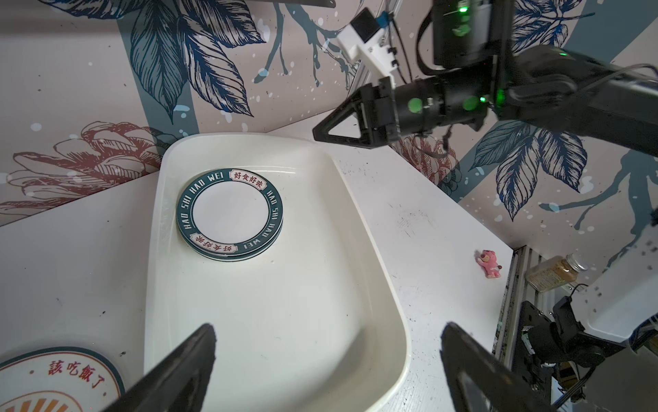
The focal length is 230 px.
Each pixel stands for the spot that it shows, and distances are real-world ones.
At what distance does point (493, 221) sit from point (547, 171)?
0.20 meters

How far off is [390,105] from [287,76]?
0.44 metres

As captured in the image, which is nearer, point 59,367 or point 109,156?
point 59,367

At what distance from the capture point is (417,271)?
0.52 metres

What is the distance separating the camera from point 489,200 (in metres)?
0.72

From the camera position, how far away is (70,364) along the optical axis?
27.2 cm

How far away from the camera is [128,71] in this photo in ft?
1.16

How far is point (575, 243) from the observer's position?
62.7 centimetres

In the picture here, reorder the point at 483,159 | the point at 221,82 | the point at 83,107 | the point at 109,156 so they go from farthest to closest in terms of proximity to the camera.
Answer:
the point at 483,159 → the point at 221,82 → the point at 109,156 → the point at 83,107

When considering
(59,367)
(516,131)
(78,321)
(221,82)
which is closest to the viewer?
(59,367)

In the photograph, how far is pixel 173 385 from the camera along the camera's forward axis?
0.227 feet

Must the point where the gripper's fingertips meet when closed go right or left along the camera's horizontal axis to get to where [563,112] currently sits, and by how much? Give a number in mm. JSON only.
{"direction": "right", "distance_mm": 222}

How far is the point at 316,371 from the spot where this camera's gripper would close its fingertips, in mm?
320

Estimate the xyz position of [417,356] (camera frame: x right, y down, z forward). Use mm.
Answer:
(161, 261, 415)

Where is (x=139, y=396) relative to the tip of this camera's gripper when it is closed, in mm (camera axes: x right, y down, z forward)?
(-49, -3, -33)

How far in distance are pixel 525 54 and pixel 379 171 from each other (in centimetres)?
46.1

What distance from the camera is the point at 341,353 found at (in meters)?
0.38

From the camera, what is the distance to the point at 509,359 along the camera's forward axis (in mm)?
465

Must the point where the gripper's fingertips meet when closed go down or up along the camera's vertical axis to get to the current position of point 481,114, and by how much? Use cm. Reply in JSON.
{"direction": "up", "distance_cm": 14.3}

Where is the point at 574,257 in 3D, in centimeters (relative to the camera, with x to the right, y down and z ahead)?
(58.7, 12.5, 54.8)

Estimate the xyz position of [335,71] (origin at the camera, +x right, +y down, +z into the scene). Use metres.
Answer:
(0.024, -0.377, 0.723)

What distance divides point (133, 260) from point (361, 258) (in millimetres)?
378

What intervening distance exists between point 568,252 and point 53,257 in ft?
3.66

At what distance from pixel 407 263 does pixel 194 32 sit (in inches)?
22.97

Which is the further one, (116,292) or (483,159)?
(483,159)

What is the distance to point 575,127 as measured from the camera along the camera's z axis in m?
0.23

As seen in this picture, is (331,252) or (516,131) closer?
(331,252)
